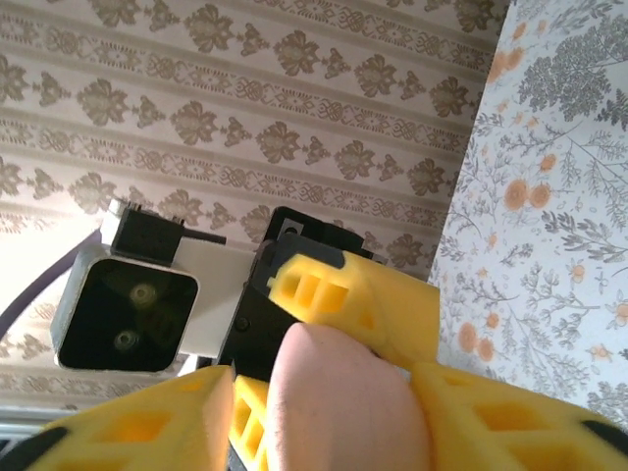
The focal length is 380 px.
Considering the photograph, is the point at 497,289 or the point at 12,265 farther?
the point at 12,265

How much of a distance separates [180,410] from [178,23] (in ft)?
2.080

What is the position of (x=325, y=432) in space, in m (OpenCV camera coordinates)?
(0.002, 0.037, 0.071)

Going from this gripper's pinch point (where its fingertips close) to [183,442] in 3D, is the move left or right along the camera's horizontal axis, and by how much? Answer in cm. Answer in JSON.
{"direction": "left", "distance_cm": 2.3}

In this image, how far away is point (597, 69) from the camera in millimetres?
400

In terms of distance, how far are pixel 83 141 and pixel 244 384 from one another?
1.950ft

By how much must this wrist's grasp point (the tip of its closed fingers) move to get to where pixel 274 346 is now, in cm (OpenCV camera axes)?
(-1.9, 1.2, 7.1)

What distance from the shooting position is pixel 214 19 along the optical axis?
57.3cm

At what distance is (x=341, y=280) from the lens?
0.115 meters

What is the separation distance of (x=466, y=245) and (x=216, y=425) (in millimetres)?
546

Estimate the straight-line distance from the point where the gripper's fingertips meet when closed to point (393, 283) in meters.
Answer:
0.034

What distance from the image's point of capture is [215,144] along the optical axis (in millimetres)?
620

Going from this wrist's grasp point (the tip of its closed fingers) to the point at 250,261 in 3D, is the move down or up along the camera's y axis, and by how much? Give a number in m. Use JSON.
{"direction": "up", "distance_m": 0.023}

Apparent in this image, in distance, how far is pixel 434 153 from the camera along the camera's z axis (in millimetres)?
685

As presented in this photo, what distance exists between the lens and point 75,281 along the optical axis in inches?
5.22

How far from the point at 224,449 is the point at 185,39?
623 mm

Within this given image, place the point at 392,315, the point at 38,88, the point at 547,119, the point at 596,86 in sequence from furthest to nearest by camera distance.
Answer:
the point at 38,88, the point at 547,119, the point at 596,86, the point at 392,315

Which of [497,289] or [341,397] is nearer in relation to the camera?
[341,397]

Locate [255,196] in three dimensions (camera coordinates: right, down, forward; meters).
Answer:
(-0.104, -0.065, 0.653)

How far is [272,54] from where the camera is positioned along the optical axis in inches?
23.62

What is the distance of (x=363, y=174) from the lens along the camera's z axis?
0.674 m

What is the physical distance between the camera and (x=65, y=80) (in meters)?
0.561

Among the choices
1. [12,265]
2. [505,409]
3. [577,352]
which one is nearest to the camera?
[505,409]

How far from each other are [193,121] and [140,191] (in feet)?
0.470

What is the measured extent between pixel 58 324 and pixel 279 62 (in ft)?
1.848

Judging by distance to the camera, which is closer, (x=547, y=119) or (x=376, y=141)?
(x=547, y=119)

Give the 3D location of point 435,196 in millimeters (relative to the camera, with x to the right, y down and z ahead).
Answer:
(218, -71, 706)
